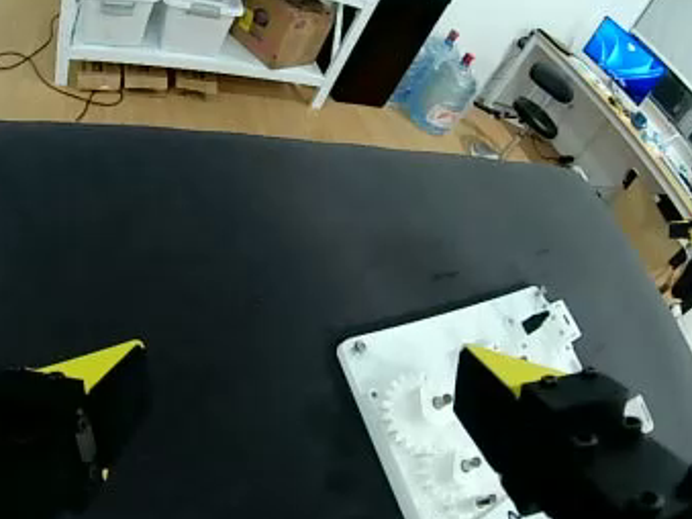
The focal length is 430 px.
Operator: Checking: how far is the point at <278, 293> from my camera right now, in metres? Reply in plain English.
Robot: I'd estimate 0.320 meters.
Operator: What's the depth to the board at <413, 399>, in metres? Reply in plain English.
Robot: 0.295 meters.
Operator: depth from camera for the point at <474, 146>
Answer in metres. Reply in plain English.
Robot: 2.241 meters or so.
